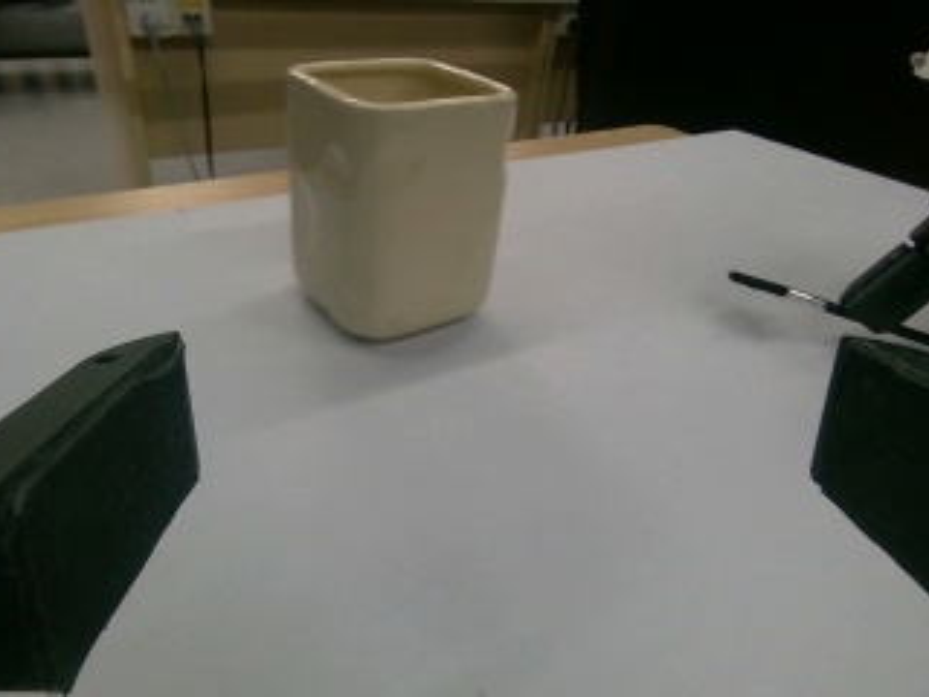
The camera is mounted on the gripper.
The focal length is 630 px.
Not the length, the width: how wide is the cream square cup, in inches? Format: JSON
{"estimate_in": 4}

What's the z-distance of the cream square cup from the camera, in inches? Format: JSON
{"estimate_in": 9}

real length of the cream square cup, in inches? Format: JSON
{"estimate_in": 5}

